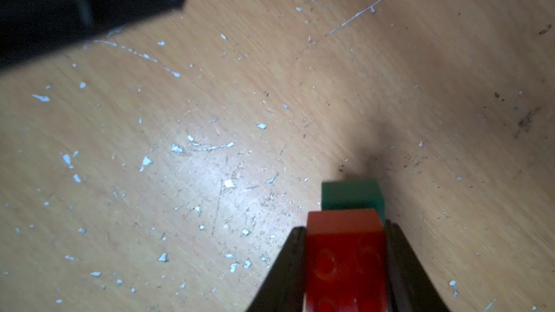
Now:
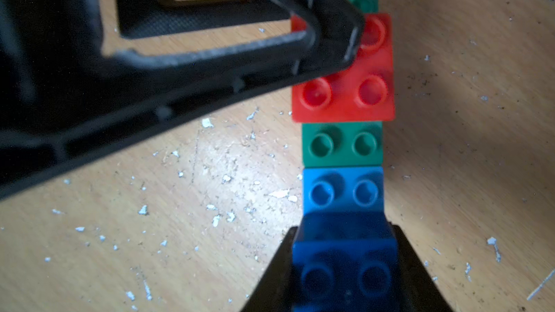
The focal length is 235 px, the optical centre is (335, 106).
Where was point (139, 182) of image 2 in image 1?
[159, 233]
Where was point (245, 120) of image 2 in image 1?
[265, 184]
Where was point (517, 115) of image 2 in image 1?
[481, 193]
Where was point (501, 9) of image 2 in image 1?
[479, 112]
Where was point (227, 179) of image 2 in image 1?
[245, 232]
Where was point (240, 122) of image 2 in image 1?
[260, 185]
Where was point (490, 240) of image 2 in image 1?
[451, 283]
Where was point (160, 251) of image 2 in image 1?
[178, 293]
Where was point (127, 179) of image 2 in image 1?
[147, 230]
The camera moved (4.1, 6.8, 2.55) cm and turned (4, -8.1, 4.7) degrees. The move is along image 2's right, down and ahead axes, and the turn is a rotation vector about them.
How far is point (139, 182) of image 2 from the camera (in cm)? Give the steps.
Same point in image 1: (159, 233)
Lens distortion: small, but non-square pixels can throw off triangulation
Estimated depth ≈ 17.8 cm
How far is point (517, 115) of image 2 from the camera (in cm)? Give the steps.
Same point in image 1: (481, 193)
Lens distortion: small, but non-square pixels can throw off triangulation
Estimated depth ≈ 15.8 cm
